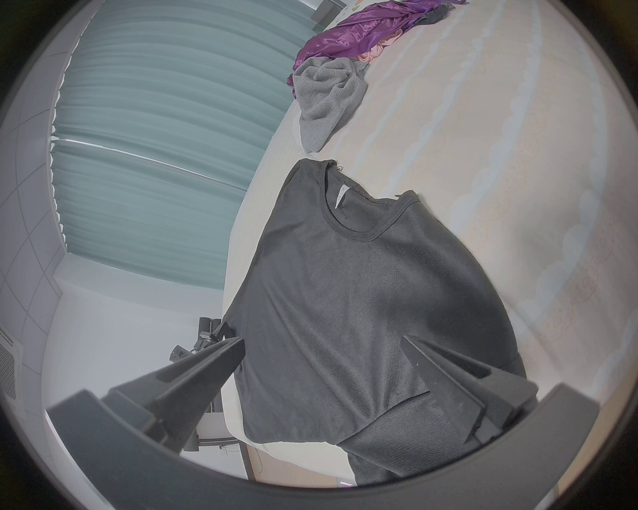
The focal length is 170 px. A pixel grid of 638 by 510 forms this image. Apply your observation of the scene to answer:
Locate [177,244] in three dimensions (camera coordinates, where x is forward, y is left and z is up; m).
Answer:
(1.677, 1.666, 0.119)

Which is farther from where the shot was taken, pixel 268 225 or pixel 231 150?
pixel 231 150

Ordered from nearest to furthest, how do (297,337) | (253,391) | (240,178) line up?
1. (297,337)
2. (253,391)
3. (240,178)

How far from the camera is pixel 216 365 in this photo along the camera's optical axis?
0.213 ft

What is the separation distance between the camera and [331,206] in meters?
0.228

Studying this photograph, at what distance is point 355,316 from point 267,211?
45.5cm

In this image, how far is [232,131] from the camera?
1113 mm

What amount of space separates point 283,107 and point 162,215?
1.569 meters

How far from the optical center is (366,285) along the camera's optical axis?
156 mm

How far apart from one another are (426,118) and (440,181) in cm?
8.8

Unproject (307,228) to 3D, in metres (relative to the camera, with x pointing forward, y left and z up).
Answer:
(0.266, 0.017, 0.041)

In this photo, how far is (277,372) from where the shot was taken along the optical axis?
9.90 inches

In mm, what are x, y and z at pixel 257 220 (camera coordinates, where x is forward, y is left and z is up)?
(611, 227, 127)

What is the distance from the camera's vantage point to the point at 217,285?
235.9cm

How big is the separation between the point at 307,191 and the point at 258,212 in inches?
16.16

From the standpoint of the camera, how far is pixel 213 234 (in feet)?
5.726

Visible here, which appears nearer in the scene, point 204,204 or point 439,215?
point 439,215

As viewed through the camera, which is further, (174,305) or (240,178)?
(174,305)

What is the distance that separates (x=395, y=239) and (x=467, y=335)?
0.089 meters

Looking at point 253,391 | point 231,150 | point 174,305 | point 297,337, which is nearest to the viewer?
point 297,337

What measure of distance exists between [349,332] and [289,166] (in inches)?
17.89

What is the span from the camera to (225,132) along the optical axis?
1.098m

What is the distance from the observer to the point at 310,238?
10.01 inches
